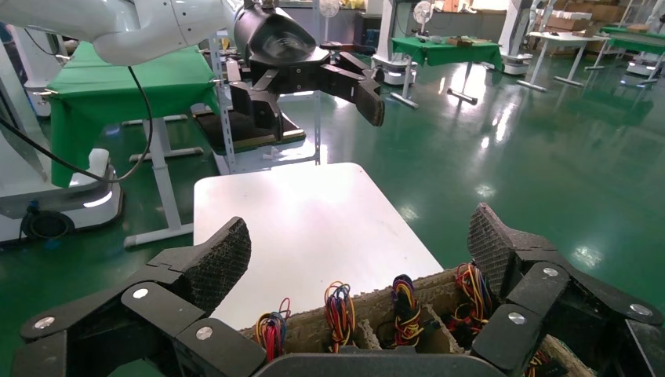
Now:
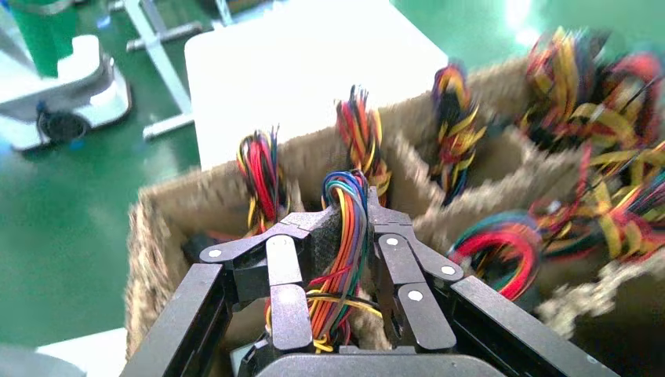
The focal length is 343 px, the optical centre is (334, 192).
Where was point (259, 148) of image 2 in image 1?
[273, 328]
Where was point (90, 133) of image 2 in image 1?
[70, 235]
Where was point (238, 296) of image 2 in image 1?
on the gripper
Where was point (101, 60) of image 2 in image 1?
[106, 171]
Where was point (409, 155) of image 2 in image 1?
[373, 336]
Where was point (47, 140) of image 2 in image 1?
[25, 236]
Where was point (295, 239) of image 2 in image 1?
out of view
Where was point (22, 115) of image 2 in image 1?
[13, 210]
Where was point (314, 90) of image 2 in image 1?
[301, 242]
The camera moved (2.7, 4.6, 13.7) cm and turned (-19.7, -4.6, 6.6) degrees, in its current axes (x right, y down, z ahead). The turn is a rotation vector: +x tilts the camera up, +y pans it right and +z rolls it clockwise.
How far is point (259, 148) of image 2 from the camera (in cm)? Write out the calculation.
In image 1: (273, 328)
Lens distortion: small
With the camera's turn undone = (273, 328) rotated by (19.7, 4.6, -6.6) degrees = (313, 207)
Disparity in y = 207 - 148 = 59 px
Pixels from centre = 207 - 192 = 15 px
Depth = (focal length * move down - pixels from centre * move ahead) / disparity = (343 * 4.6 - 15 * 13.7) / 59 = (1577.8 - 205.5) / 59 = 1372.3 / 59 = 23.3 cm
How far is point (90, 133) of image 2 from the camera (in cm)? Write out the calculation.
In image 1: (70, 235)
Lens distortion: small
With the camera's turn undone = (70, 235) rotated by (19.7, 4.6, -6.6) degrees = (111, 144)
Disparity in x = 111 - 90 = 21 px
Pixels from centre = 111 - 334 = -223 px
Depth = (focal length * move right - pixels from centre * move ahead) / disparity = (343 * 2.7 - (-223) * 13.7) / 21 = (926.1 - (-3055.1)) / 21 = 3981.2 / 21 = 189.6 cm
